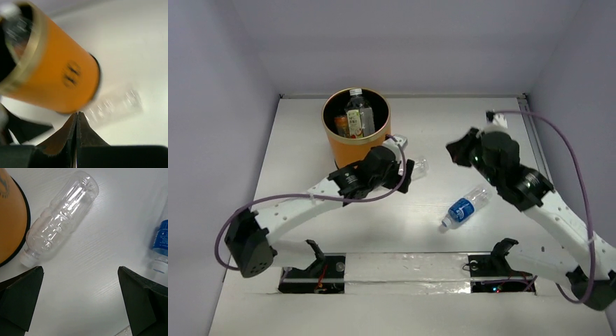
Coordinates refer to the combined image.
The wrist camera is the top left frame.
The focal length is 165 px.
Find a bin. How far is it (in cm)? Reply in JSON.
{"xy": [54, 74], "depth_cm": 36.5}
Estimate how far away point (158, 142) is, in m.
0.383
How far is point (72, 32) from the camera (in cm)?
63.6
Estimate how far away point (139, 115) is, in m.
0.422
